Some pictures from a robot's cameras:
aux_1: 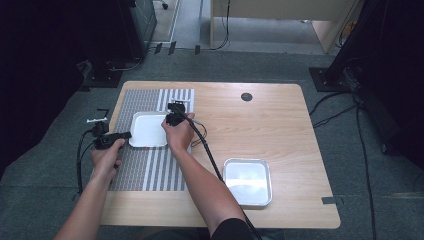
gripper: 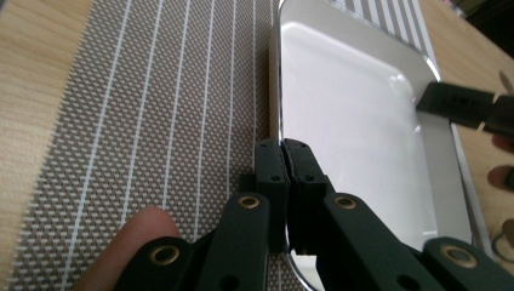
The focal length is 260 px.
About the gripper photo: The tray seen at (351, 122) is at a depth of 0.167 m.
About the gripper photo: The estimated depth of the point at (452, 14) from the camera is 0.373 m.
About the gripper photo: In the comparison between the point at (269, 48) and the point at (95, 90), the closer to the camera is the point at (95, 90).
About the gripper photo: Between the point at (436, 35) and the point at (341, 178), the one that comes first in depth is the point at (341, 178).
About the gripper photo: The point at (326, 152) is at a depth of 0.146 m.
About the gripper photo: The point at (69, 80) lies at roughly 0.094 m from the camera.
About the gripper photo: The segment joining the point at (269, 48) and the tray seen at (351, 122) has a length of 0.069 m.
